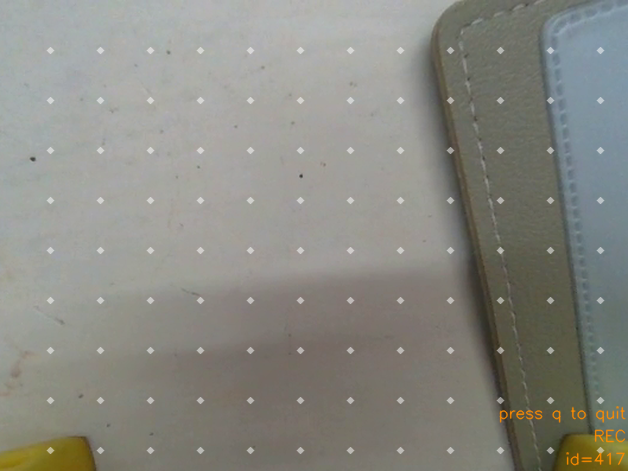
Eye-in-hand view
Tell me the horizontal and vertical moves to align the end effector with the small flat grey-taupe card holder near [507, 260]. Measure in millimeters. 29 to the right / 42 up
